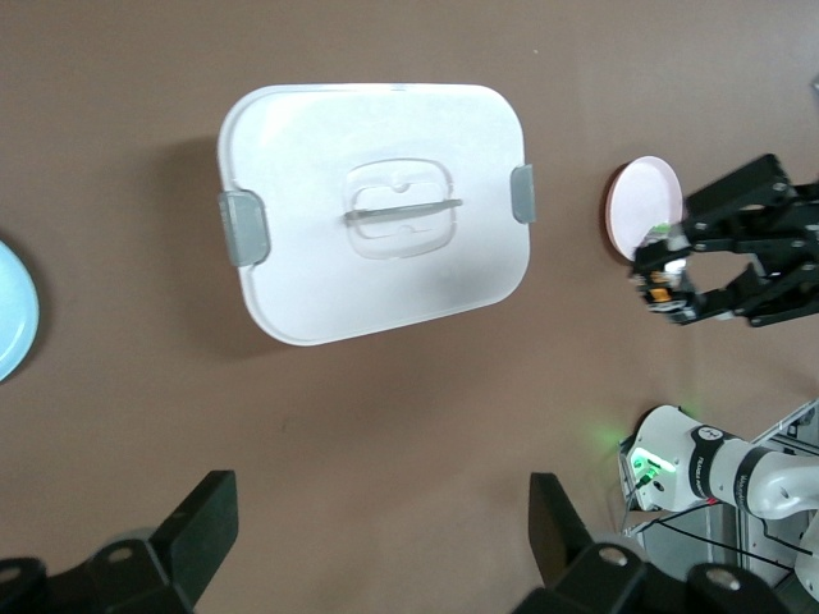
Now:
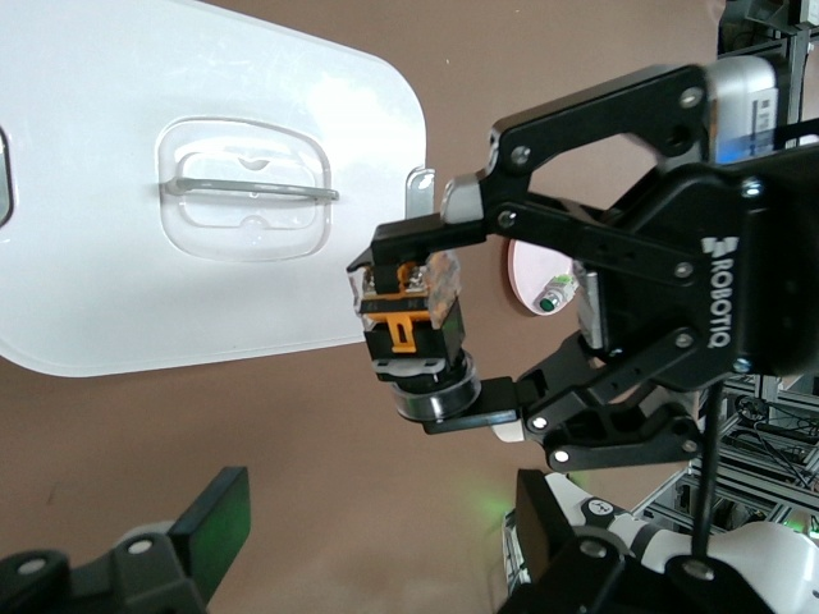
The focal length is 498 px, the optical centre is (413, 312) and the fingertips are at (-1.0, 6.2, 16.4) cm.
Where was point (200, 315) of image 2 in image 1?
[378, 298]
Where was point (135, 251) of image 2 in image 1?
[335, 261]
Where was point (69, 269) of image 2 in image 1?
[302, 278]
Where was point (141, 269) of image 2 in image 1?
[340, 272]
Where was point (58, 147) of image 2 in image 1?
[288, 204]
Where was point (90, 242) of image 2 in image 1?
[311, 260]
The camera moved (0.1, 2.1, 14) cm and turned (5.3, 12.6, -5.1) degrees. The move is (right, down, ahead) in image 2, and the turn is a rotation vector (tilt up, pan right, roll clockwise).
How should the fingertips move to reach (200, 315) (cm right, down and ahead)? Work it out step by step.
In image 1: (378, 298)
Lens distortion: small
With the camera's turn undone = (378, 298) rotated by (-5.3, -12.6, 5.1) degrees = (264, 336)
Parallax in x = 264 - 200 = 64 px
Pixels from centre = 264 - 413 = -149 px
Depth = (focal length * move right - pixels from centre * move ahead) / parallax = (498 * 0.1 - (-149) * 14) / 64 = (49.8 - (-2086)) / 64 = 2135.8 / 64 = 33.4 cm
Right of the camera = (x - centre x) * depth / focal length = (200 - 413) * 33.4 / 498 = -14.3 cm
Down from the camera = (y - centre y) * depth / focal length = (315 - 312) * 33.4 / 498 = 0.2 cm
From the fingertips = (right, down, depth) - fingertips = (-14.3, 0.2, 33.4) - (-1.0, 6.2, 16.4) = (-13.3, -6.0, 17.0) cm
Between the fingers? no
